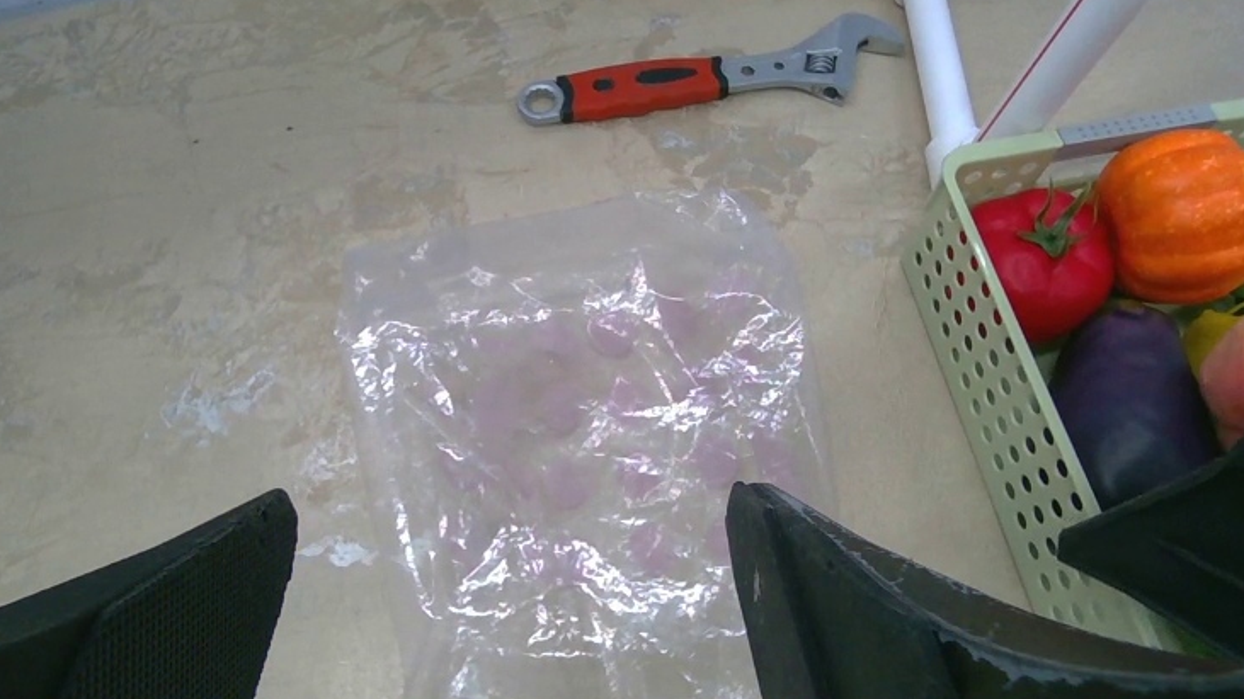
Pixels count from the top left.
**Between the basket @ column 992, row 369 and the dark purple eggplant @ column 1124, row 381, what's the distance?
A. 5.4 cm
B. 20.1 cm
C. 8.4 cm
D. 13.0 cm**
A

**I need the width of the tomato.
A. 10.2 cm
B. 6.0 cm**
B

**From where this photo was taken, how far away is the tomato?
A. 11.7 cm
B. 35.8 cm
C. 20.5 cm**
B

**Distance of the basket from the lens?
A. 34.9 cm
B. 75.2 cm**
A

